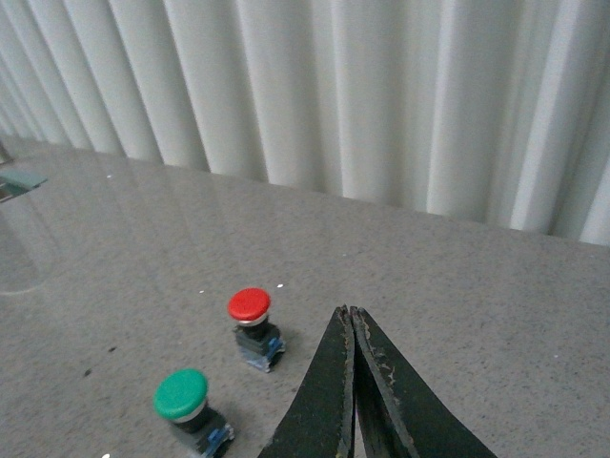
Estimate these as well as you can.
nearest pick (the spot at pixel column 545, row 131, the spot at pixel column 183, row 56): spot at pixel column 545, row 131
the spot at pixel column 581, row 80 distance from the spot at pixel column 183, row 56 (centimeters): 59
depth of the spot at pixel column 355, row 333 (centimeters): 8
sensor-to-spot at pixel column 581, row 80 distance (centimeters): 41
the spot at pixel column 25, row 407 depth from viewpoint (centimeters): 37
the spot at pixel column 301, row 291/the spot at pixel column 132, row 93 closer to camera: spot at pixel column 301, row 291
